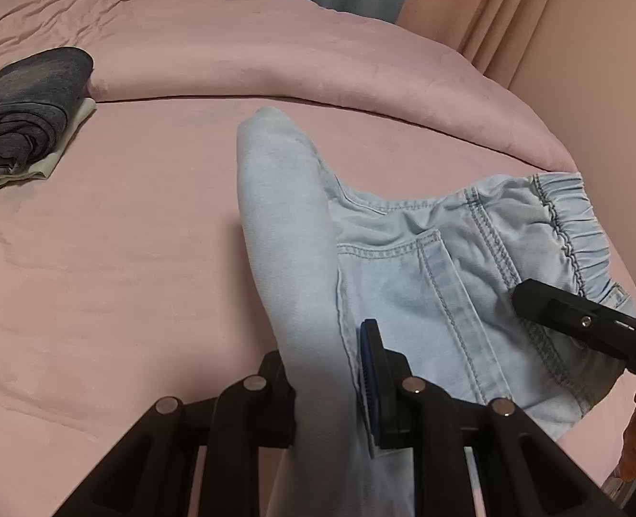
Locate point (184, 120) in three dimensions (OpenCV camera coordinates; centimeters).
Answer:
(-18.2, -18.3, 33.7)

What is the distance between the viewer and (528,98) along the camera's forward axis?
1.031 meters

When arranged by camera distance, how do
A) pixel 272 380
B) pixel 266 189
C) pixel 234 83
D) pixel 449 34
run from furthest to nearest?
1. pixel 449 34
2. pixel 234 83
3. pixel 266 189
4. pixel 272 380

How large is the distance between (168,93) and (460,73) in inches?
31.14

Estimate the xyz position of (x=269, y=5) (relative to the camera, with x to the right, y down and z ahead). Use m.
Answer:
(-0.170, -0.787, 0.666)

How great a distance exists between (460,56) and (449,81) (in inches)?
24.22

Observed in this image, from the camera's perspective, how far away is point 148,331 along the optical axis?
17.2cm

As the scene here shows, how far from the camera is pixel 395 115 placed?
1.517ft

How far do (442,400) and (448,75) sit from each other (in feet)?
2.509

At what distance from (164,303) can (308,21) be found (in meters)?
0.796

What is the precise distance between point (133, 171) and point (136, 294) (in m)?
0.154

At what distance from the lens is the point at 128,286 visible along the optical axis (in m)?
0.186

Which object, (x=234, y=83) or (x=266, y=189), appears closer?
(x=266, y=189)

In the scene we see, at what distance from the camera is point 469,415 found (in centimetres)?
6.8

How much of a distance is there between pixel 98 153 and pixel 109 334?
0.786 feet

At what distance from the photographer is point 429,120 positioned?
0.472m

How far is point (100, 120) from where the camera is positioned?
0.308 metres

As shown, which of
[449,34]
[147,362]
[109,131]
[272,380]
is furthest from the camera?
[449,34]

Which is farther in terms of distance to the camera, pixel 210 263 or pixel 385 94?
pixel 385 94

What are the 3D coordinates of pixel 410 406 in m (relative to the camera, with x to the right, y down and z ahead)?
(0.025, 0.041, 0.071)

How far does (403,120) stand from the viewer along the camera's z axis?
47.6cm

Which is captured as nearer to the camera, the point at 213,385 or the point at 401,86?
the point at 213,385

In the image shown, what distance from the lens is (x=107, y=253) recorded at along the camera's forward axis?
19.6 cm
